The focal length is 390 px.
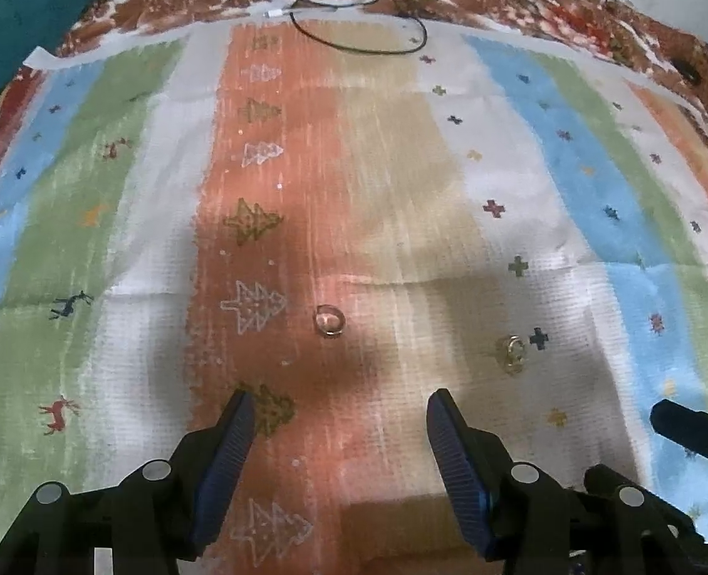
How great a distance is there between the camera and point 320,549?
6.56 inches

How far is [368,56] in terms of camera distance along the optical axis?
0.388m

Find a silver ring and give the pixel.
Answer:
(327, 321)

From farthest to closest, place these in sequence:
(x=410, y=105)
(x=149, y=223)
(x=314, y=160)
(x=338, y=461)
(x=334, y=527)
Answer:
(x=410, y=105)
(x=314, y=160)
(x=149, y=223)
(x=338, y=461)
(x=334, y=527)

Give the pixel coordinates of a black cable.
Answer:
[351,15]

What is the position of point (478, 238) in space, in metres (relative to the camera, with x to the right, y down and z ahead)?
(0.094, -0.037, 0.278)

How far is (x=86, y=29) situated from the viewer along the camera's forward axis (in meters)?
0.411

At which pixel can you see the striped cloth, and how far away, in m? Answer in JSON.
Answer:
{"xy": [37, 242], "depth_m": 0.241}

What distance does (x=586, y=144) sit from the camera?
0.364m

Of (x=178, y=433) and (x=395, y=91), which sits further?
(x=395, y=91)

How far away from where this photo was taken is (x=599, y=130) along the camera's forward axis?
38.8cm

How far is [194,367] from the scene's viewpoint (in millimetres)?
209

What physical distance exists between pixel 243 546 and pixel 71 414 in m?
0.135

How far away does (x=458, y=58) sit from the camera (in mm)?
414

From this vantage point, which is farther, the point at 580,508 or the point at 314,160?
the point at 314,160

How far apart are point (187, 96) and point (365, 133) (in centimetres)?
18.7

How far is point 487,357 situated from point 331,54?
361 mm

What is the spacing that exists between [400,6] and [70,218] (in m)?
0.544

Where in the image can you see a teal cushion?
(0, 42)

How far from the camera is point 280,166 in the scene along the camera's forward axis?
292 millimetres

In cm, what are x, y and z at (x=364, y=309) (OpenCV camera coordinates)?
(0.7, 1.4, 24.3)

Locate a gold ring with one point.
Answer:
[514, 353]
